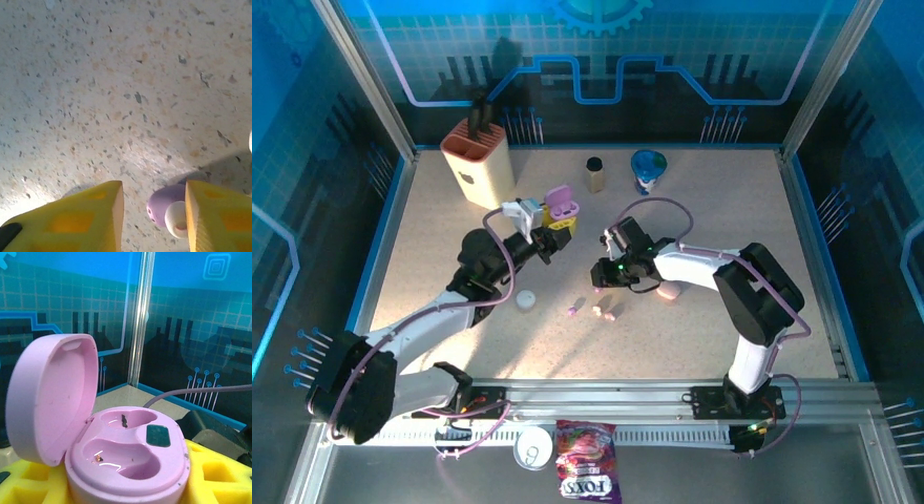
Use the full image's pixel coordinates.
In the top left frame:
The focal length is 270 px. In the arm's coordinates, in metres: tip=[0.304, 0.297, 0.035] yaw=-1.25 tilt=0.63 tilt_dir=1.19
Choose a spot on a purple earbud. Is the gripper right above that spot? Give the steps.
Purple earbud: pixel (159, 207)
Spot straight below the gripper: (182, 172)
Gap right in the picture ≈ -0.004 m
Gap up in the picture ≈ -0.011 m
Picture right, in the arm's axes = (cos(yaw), sin(yaw)) = (cos(-1.25), sin(-1.25)) = (0.315, -0.949)
Picture up, in the arm's axes = (-sin(yaw), cos(yaw)) = (0.949, 0.315)
Move = gap right × picture right + gap up × picture up = -0.004 × (0.315, -0.949) + (-0.011) × (0.949, 0.315) = (-0.012, 0.000) m
Goal = tip + move = (0.304, 0.297) + (-0.012, 0.000) = (0.292, 0.297) m
Distance to move = √((-0.012)² + 0.000²) = 0.012 m
Lined up (within 0.02 m)? 0.012 < 0.02, so yes
